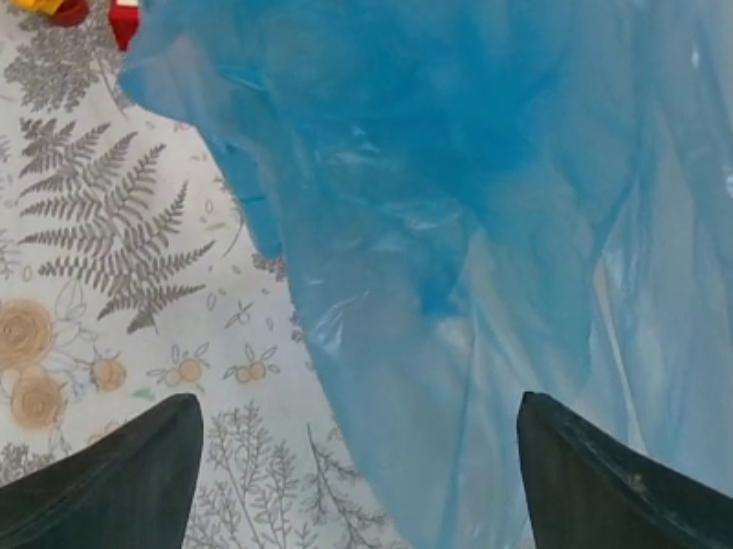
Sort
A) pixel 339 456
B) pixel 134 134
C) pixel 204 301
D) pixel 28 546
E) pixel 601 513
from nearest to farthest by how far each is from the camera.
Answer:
pixel 28 546, pixel 601 513, pixel 339 456, pixel 204 301, pixel 134 134

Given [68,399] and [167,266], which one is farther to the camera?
[167,266]

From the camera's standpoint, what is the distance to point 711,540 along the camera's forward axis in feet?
0.244

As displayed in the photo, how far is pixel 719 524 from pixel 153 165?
404mm

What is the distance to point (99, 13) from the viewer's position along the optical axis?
1.552 feet

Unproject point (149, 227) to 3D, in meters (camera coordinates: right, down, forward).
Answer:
(-0.126, -0.027, 0.421)

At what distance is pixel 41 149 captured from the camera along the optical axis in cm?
43.5

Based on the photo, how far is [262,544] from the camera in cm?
36.0

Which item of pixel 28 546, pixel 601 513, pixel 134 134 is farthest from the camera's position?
pixel 134 134

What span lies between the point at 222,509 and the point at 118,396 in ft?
0.274

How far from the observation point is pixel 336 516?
36.8cm

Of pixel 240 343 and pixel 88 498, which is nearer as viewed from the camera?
pixel 88 498

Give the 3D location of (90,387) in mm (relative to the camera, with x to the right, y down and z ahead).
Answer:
(-149, 61, 384)

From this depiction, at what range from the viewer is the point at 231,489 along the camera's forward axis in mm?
369

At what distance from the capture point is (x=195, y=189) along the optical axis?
432 millimetres

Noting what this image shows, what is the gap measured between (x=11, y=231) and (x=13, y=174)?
3.7 centimetres

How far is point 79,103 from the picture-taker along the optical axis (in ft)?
1.470

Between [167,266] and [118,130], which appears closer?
[167,266]

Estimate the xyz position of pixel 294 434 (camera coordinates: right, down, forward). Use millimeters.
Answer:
(-39, 86, 382)

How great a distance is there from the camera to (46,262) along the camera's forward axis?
0.408 metres

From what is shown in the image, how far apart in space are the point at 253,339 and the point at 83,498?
31.3 cm

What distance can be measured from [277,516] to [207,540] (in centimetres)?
3.7

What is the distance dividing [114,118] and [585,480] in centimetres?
40.8
